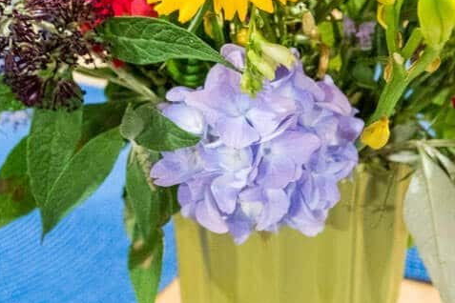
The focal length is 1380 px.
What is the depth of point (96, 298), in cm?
80.3
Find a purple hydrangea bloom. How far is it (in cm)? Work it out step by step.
Pixel: (260, 150)
Edge pixels: (155, 163), (356, 138)
Size in pixels = √((356 - 155)² + (163 - 138)²) = 203 px
True size ≈ 7.6 cm
Distance from the camera = focal length × true size / size in pixels = 1380 × 7.6 / 203 = 51.7 cm
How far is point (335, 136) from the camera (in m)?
0.528
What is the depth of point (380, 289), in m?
0.631
